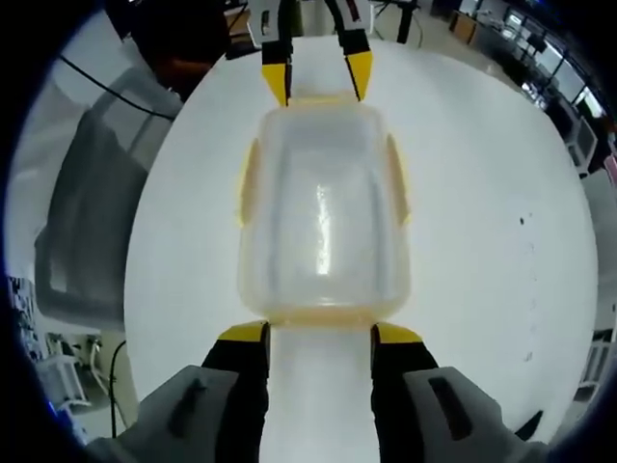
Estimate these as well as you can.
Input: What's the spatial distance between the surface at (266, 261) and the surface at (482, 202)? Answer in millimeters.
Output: 267 millimeters
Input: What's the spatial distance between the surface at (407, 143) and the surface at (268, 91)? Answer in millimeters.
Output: 230 millimeters
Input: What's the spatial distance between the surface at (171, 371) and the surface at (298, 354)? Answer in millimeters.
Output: 174 millimeters
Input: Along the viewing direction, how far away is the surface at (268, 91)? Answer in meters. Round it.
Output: 0.27 meters
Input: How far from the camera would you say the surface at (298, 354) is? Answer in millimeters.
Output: 168 millimeters
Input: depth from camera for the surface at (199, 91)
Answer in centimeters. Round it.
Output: 30 centimeters
